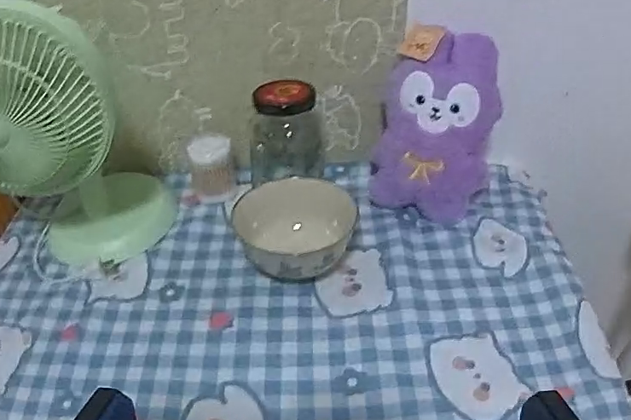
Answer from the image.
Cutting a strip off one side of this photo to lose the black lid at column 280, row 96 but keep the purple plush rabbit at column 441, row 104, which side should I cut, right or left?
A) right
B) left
B) left
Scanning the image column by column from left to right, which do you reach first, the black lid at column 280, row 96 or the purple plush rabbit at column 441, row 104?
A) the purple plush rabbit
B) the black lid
B) the black lid
